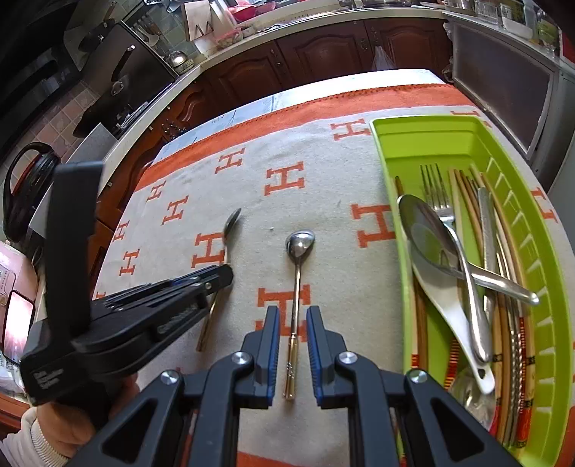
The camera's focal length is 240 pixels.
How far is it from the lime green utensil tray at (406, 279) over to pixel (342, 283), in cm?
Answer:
6.5 cm
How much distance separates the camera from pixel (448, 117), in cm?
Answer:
16.3 cm
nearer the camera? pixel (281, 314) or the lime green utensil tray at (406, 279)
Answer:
The lime green utensil tray at (406, 279)
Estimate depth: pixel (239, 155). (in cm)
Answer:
32.4 cm
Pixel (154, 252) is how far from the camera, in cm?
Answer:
28.3 cm
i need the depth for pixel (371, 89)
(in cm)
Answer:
30.9 cm
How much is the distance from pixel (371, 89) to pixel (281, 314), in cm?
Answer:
35.7 cm
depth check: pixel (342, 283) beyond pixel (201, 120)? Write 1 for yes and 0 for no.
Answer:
0
